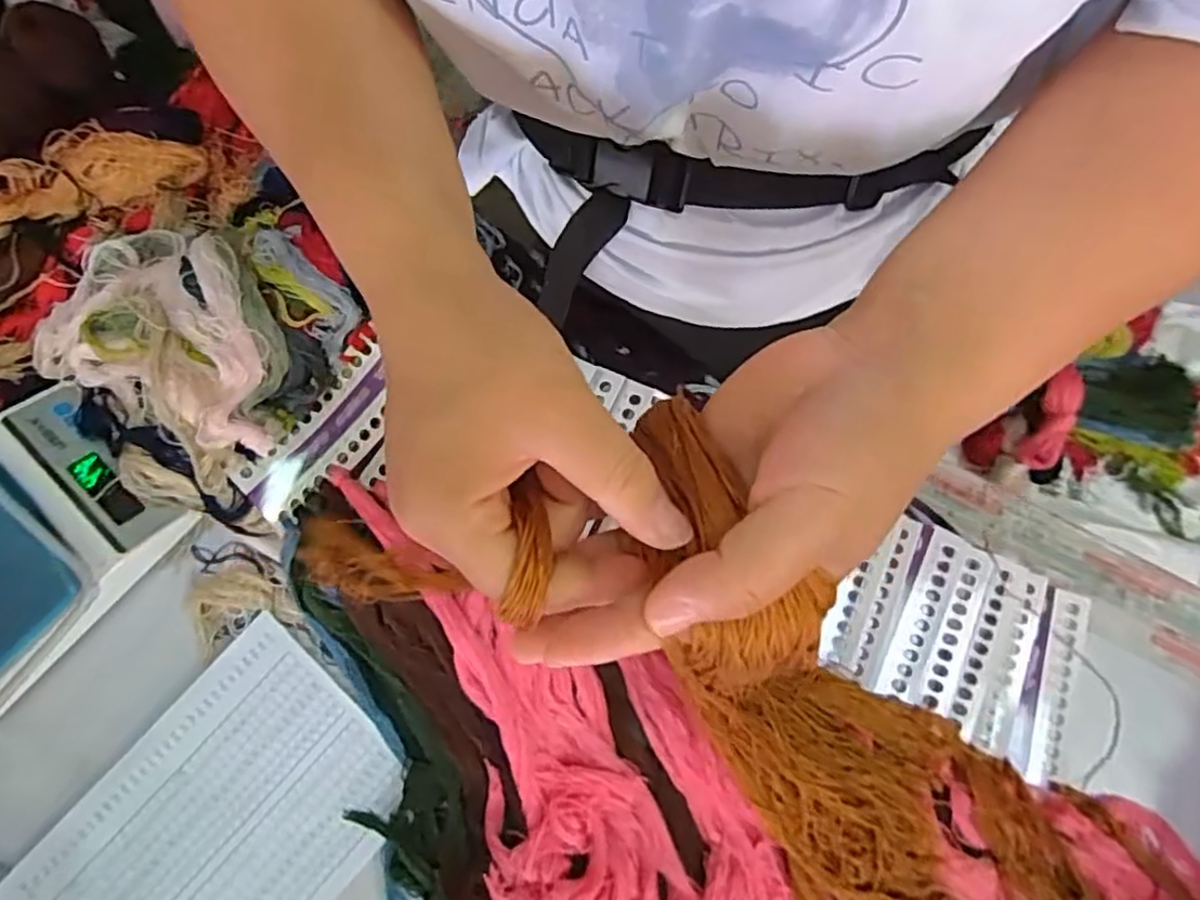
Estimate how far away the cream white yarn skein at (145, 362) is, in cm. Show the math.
Opposite edges: (68, 297), (276, 443)
Real size ~ 22.9 cm
Size in the image = sqrt((276 - 68)**2 + (443 - 297)**2) = 254 px
Focal length ~ 710 px
Depth = focal length * real size / size in the image = 710 * 22.9 / 254 = 64.0 cm
